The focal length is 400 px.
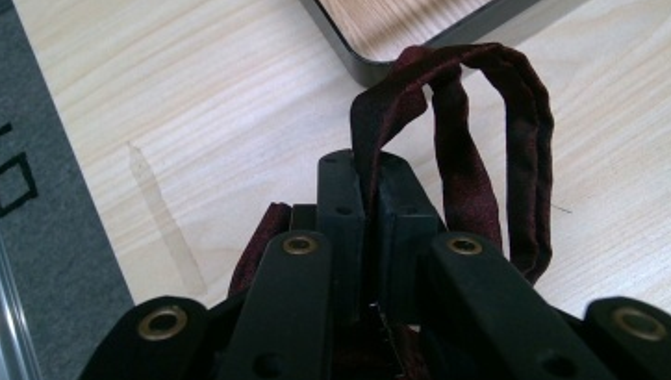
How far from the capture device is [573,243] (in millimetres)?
177

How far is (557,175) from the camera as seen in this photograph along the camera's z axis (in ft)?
0.60

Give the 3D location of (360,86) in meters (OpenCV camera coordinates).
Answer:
(0.013, -0.052, 0.202)

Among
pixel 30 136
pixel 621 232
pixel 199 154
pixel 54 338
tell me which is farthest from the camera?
pixel 30 136

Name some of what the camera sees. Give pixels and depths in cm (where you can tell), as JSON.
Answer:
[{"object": "table", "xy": [171, 102], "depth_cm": 21.3}, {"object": "black-framed stand", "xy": [377, 19], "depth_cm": 19.6}, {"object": "dark red tie", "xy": [458, 130]}]

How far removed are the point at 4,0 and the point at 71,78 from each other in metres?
1.14

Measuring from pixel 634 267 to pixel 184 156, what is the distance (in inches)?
8.49

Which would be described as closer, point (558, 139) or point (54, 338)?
point (558, 139)

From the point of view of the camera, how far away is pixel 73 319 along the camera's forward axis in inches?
33.46

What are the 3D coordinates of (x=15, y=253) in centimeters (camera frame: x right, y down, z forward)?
(-71.8, 14.1, 89.4)

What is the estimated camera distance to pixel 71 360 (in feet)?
2.74

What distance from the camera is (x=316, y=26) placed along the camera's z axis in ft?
0.69

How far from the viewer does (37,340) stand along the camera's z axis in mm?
850

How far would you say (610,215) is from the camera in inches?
6.99

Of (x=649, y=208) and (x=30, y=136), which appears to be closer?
(x=649, y=208)

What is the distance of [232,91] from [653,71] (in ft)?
0.67

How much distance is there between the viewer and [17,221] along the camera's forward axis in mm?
909

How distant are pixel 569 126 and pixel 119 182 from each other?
22.4 cm
